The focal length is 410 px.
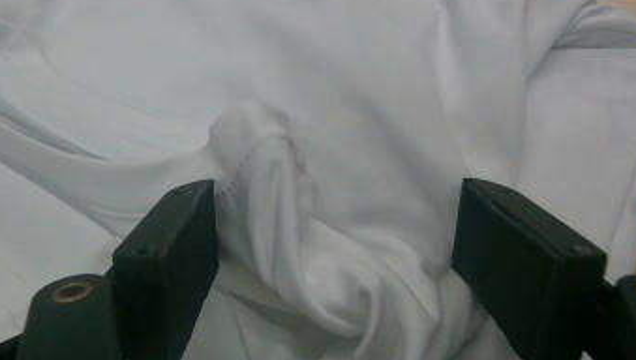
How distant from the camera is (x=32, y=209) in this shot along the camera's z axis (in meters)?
0.121

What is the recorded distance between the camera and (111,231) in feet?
0.365

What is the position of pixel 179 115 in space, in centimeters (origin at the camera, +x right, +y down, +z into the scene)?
(-4.7, -2.2, 13.7)

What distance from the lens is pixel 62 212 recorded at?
11.8 centimetres

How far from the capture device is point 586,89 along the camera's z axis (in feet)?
0.403

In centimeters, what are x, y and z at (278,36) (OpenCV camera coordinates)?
(-1.5, -5.3, 15.0)

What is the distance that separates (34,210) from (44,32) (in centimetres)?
9.9

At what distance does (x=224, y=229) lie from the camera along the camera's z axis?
0.099 m

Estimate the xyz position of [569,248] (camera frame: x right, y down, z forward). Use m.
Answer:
(0.041, 0.011, 0.067)

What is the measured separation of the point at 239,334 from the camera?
9.2cm

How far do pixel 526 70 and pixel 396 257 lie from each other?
0.231ft

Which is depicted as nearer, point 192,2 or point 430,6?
point 430,6

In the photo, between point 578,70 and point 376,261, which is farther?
point 578,70

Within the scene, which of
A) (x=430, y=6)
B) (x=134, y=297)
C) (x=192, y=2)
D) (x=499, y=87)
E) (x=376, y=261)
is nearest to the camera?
(x=134, y=297)

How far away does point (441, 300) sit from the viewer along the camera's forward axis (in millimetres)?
89

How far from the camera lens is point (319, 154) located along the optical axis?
0.365 feet

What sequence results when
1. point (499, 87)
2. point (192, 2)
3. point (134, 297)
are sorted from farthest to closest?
point (192, 2), point (499, 87), point (134, 297)

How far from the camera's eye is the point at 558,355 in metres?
0.069

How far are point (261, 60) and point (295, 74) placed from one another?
0.017 meters

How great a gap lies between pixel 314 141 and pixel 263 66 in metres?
0.045

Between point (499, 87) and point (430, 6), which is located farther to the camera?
point (430, 6)

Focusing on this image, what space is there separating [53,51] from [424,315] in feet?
0.587

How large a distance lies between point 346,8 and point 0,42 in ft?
0.485
